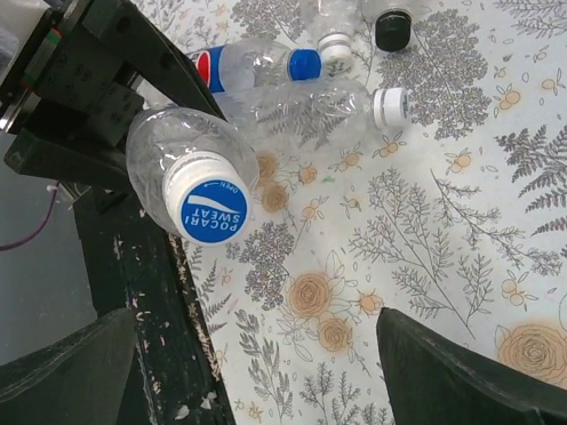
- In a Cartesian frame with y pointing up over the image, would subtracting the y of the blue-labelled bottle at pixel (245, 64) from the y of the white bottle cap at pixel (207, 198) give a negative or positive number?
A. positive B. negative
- B. negative
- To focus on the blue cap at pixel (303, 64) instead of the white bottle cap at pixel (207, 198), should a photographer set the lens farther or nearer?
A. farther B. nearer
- A. farther
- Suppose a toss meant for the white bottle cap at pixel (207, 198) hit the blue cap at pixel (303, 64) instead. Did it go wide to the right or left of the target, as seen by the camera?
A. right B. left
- A. right
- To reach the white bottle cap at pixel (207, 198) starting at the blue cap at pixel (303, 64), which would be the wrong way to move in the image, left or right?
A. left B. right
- B. right
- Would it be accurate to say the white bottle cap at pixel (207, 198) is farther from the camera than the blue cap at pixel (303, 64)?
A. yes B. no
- B. no
